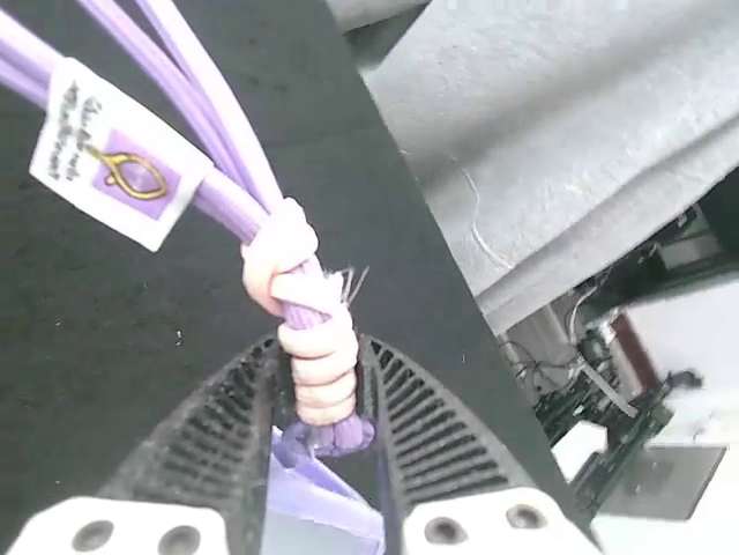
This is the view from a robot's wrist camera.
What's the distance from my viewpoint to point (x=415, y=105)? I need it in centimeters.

It's about 59.8 cm away.

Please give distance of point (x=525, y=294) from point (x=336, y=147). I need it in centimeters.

39.1 cm or so.

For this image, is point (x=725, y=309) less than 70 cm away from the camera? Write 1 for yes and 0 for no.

0

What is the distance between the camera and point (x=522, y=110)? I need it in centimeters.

About 55.9 cm.

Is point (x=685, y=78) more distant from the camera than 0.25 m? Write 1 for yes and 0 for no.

1

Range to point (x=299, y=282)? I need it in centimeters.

Approximately 10.7 cm.

